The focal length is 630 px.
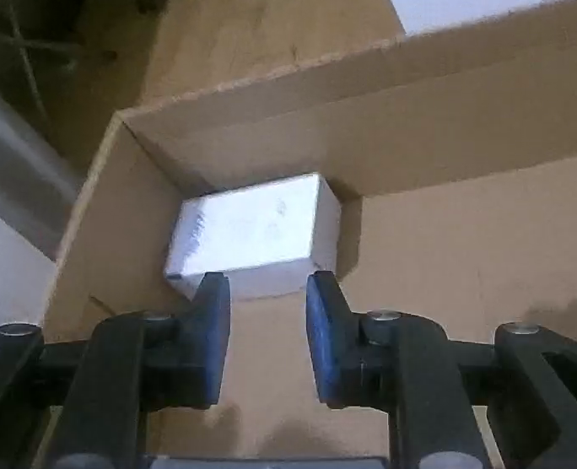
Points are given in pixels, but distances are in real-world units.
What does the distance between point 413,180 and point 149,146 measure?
0.154m

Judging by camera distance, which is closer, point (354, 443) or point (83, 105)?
point (354, 443)

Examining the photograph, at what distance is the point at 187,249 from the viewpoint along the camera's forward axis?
373 mm

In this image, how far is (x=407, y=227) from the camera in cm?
35.0

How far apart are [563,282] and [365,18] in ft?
3.360

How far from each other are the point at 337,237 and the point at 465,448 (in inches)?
11.97

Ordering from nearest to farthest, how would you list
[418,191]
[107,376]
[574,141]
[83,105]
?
[107,376] < [574,141] < [418,191] < [83,105]

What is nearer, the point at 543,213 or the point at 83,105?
the point at 543,213

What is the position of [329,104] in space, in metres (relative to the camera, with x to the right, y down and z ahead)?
(0.021, -0.065, 0.308)

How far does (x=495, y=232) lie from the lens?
12.67 inches

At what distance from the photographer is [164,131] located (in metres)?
0.348

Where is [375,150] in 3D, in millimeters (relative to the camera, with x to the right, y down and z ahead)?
(47, -45, 334)

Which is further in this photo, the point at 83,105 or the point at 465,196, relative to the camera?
the point at 83,105

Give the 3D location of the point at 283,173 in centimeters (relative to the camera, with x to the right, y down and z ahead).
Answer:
(-0.3, -3.5, 36.4)

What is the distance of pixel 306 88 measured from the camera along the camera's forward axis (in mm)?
301

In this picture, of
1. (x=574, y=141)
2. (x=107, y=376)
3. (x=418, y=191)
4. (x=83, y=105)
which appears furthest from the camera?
(x=83, y=105)

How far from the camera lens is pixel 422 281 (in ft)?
1.084

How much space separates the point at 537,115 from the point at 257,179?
0.546 feet

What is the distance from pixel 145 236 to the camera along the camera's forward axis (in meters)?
0.360

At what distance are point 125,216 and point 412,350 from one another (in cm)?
28.3

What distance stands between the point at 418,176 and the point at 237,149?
103 millimetres

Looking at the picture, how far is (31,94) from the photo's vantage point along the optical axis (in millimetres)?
1427

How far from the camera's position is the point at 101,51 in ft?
5.274
